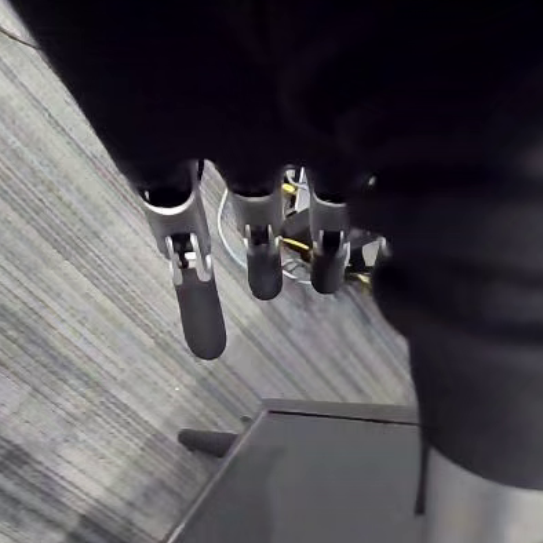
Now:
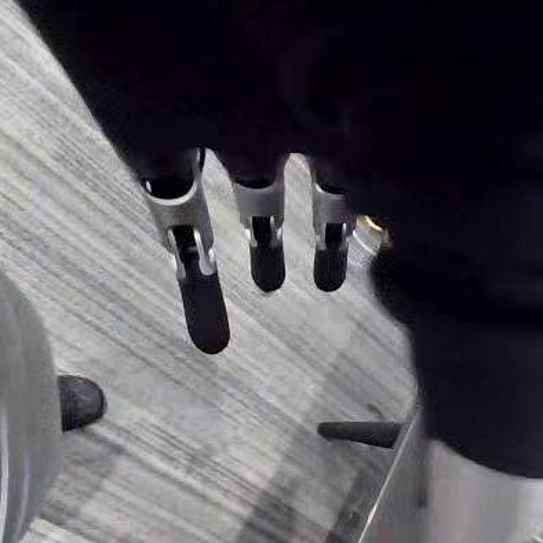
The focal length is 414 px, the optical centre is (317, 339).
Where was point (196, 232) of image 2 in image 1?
on the gripper
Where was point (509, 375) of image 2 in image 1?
on the gripper
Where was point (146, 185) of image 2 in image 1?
on the gripper
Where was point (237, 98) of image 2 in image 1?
on the gripper
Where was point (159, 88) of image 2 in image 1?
on the gripper
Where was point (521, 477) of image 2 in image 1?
on the gripper
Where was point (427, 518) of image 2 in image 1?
on the gripper
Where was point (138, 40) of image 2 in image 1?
on the gripper
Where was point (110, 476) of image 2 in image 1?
out of view
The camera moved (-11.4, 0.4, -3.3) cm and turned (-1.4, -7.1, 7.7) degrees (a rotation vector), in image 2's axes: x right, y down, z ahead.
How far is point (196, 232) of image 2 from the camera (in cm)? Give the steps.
Match in image 1: it moves with the camera, so can't triangulate
Estimated depth: about 12.3 cm
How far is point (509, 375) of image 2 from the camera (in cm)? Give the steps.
Match in image 1: it moves with the camera, so can't triangulate
Estimated depth: about 6.2 cm
